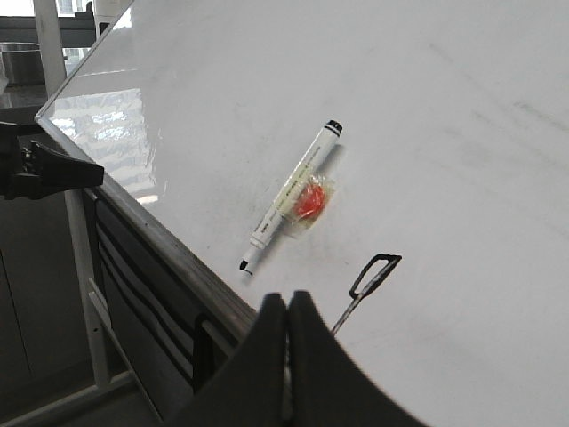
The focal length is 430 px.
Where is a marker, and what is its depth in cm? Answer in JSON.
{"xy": [323, 144], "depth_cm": 36.1}
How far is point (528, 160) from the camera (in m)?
0.270
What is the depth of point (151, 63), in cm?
68.3
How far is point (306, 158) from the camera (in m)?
0.363
